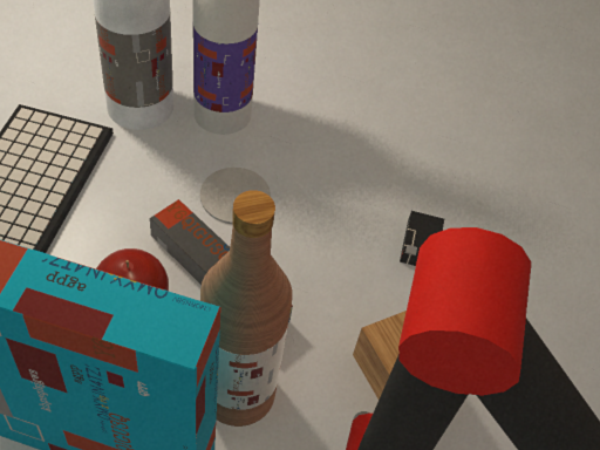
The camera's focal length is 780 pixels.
Estimate the camera's range to the bottle at 249,313. A rough figure will do. Answer in a sentence.
I'd estimate 0.61 m.
At what distance from the camera does the surface at 560,354 appear? A rough figure will do. Answer in a sentence.
That's 0.86 m.
How much distance separates the camera from the box at 417,234? A rough figure will do. Answer in a sentence.
It's 0.91 m away.
From the camera, how far is the surface at 164,45? A rough figure will do. Tell me briefly.
Depth: 0.91 m.
Estimate the true distance between the surface at 77,12 and the bottle at 249,313. A rough figure will do. Tell me briefly.
roughly 0.69 m
